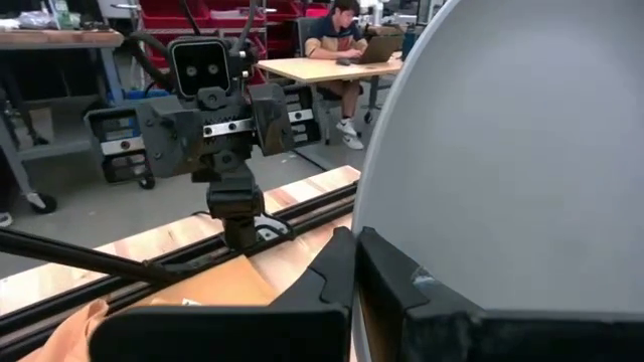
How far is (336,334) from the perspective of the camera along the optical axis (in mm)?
33

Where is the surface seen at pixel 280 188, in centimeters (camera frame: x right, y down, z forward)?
(-10.8, 1.9, 80.5)

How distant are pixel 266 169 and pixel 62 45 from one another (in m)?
1.474

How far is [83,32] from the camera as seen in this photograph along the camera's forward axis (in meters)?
1.723

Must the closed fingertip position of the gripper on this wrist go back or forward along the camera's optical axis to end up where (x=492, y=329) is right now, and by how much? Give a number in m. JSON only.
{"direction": "back", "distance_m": 0.076}

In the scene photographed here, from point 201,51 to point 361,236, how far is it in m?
0.253

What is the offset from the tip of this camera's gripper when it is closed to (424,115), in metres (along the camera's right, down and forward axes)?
(0.027, -0.043, 0.010)

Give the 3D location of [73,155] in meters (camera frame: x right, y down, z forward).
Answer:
(-2.098, -0.215, 2.684)

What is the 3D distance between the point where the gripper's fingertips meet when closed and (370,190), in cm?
1.7

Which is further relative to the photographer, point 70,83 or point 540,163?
point 70,83

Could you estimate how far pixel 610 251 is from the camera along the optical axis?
139 mm

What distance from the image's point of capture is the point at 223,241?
0.587 meters

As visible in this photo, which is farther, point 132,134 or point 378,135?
point 132,134

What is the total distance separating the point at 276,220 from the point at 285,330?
610 millimetres

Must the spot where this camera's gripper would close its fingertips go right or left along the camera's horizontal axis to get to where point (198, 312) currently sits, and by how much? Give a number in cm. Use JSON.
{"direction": "left", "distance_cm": 2.3}

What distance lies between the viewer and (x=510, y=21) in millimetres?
122

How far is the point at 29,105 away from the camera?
8.233 feet

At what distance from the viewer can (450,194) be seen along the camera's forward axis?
0.127 metres

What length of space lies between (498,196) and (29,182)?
2.508 metres

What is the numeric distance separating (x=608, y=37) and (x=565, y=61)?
0.020m

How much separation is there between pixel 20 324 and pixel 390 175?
0.562m

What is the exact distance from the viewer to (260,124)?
258 mm

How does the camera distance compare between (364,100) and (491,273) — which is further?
(364,100)

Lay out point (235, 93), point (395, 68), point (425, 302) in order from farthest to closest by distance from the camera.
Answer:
1. point (395, 68)
2. point (235, 93)
3. point (425, 302)

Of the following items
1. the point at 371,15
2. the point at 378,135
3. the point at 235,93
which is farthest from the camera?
the point at 371,15

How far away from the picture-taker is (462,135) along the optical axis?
0.410 feet

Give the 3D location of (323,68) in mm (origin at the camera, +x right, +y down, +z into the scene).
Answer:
(-1, -817, 2350)
